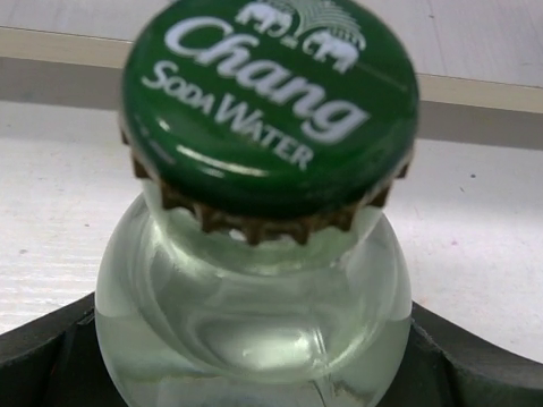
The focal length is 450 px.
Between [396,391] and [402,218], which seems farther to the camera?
[402,218]

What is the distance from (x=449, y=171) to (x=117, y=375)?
22.1 centimetres

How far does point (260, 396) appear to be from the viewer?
80 millimetres

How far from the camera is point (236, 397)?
8.0 cm

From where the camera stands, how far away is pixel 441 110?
27.9 cm

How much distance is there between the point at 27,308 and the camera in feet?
0.610

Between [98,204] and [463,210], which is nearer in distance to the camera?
[98,204]

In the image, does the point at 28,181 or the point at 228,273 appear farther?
the point at 28,181

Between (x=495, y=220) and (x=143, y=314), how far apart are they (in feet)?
0.715

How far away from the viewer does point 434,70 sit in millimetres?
200

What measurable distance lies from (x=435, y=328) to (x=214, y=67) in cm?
6.9

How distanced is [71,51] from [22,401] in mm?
155

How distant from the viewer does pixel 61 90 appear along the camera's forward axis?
0.246 meters

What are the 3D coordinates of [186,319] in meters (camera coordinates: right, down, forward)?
(-0.015, 0.021, 0.079)

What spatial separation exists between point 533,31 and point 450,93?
0.207ft

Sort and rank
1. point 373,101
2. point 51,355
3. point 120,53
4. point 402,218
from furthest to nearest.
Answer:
point 402,218, point 120,53, point 51,355, point 373,101

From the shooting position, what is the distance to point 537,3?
237 millimetres

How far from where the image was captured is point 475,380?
6.2cm

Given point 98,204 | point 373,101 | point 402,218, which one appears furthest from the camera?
point 402,218

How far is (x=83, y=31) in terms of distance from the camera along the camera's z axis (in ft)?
0.595

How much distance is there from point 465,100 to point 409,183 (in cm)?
5.5

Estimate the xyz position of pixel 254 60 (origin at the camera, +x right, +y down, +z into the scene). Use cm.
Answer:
(-0.2, -1.9, 5.9)

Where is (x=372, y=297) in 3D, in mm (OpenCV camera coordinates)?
(21, 19, 90)
